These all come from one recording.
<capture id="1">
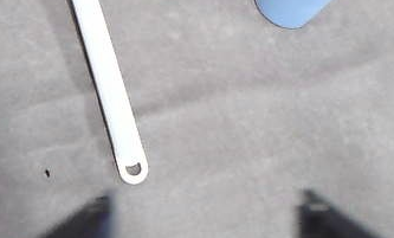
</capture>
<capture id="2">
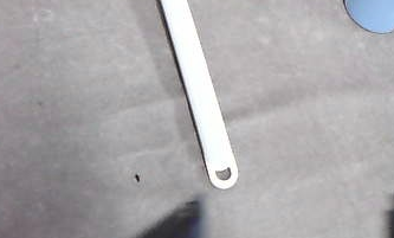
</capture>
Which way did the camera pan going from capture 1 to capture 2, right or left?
left
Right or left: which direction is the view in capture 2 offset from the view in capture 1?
left
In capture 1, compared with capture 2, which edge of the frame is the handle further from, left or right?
right
